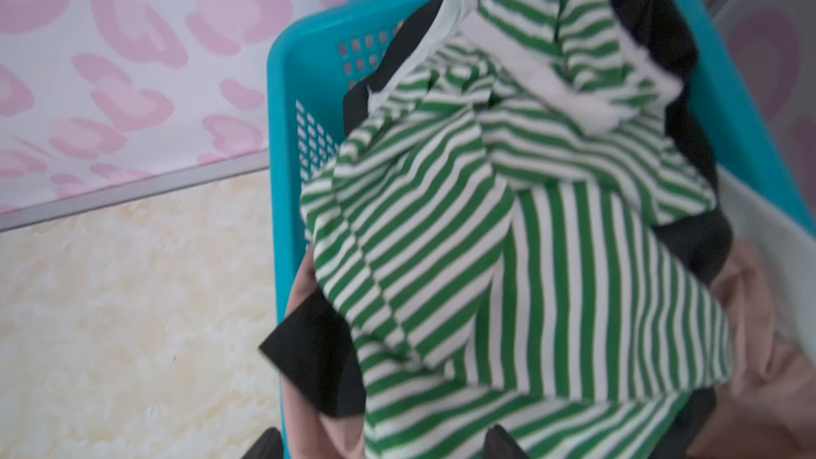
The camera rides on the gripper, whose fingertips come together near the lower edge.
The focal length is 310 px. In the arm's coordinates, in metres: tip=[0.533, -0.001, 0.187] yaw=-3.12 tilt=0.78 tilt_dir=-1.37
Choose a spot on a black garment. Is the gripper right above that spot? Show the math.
Black garment: at (319, 368)
Going straight down, the gripper lands at: (413, 395)
Offset right in the image ≈ -0.036 m
Offset up in the image ≈ 0.020 m
Image right, in the arm's axes = (cos(yaw), sin(yaw)) = (cos(-3.12), sin(-3.12)) = (-1.000, -0.022)
Image up, in the arm's axes = (-sin(yaw), cos(yaw)) = (0.022, -1.000)
Move = offset right × image right + offset up × image up = -0.036 × (-1.000, -0.022) + 0.020 × (0.022, -1.000) = (0.036, -0.019) m
Target = tip + move = (0.533, -0.001) + (0.036, -0.019) = (0.569, -0.020) m
Length of the move = √(0.036² + (-0.019)²) = 0.041 m
Lined up (within 0.02 m)? 0.041 ≥ 0.02, so no
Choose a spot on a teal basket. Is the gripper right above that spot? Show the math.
Teal basket: at (283, 134)
Going straight down, the gripper lands at: (413, 395)
Offset right in the image ≈ -0.071 m
Offset up in the image ≈ 0.158 m
Image right, in the arm's axes = (cos(yaw), sin(yaw)) = (cos(-3.12), sin(-3.12)) = (-1.000, -0.022)
Image up, in the arm's axes = (-sin(yaw), cos(yaw)) = (0.022, -1.000)
Move = offset right × image right + offset up × image up = -0.071 × (-1.000, -0.022) + 0.158 × (0.022, -1.000) = (0.074, -0.156) m
Target = tip + move = (0.533, -0.001) + (0.074, -0.156) = (0.607, -0.157) m
Length of the move = √(0.074² + (-0.156)²) = 0.173 m
Lined up (within 0.02 m)? 0.173 ≥ 0.02, so no
